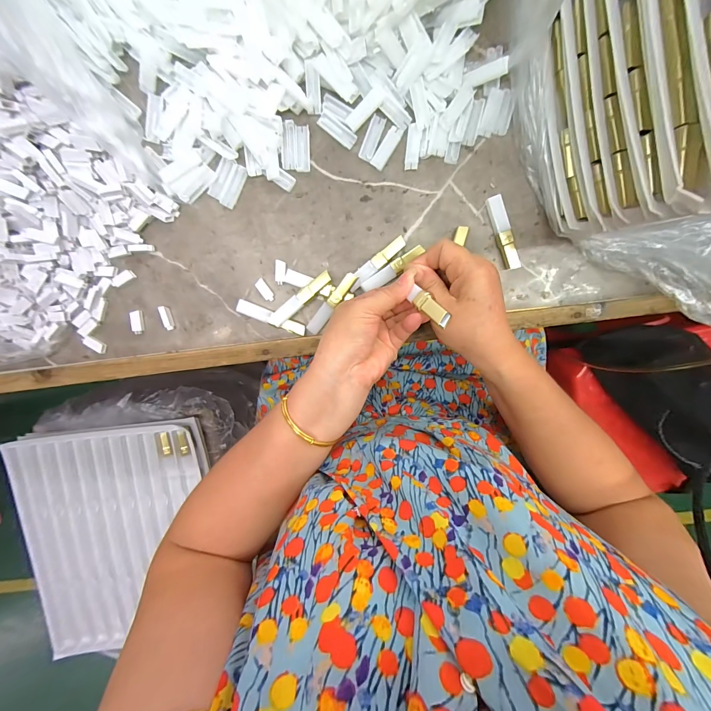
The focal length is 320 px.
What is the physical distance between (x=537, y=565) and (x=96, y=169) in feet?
1.530

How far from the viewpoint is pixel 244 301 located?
0.337 meters

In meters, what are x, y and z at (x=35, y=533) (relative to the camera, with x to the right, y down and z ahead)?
(-0.567, 0.315, 0.562)

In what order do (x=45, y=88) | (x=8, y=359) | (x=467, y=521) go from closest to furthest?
(x=467, y=521) < (x=45, y=88) < (x=8, y=359)

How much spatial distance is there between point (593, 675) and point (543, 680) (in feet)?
0.124

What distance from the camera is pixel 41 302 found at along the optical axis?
1.070ft

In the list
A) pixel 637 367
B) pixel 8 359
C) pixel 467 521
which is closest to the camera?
pixel 467 521

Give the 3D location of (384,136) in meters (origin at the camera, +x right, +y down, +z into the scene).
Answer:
(0.029, -0.219, 0.317)

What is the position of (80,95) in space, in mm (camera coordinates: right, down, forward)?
(-228, -215, 262)

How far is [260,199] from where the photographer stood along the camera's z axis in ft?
1.079

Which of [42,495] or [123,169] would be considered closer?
[123,169]

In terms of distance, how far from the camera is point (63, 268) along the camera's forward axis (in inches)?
12.76

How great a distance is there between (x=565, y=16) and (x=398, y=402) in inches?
14.07

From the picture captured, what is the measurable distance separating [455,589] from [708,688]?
0.375ft

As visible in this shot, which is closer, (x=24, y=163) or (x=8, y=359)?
(x=24, y=163)

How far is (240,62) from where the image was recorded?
0.929ft

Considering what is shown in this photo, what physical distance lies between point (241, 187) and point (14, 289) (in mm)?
247

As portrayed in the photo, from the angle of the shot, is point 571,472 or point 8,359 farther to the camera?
point 8,359

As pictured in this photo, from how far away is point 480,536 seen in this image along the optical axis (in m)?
0.197

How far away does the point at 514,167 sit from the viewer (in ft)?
1.058

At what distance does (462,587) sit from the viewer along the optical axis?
162mm

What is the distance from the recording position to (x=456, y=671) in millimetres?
143

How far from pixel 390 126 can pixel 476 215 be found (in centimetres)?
12.3
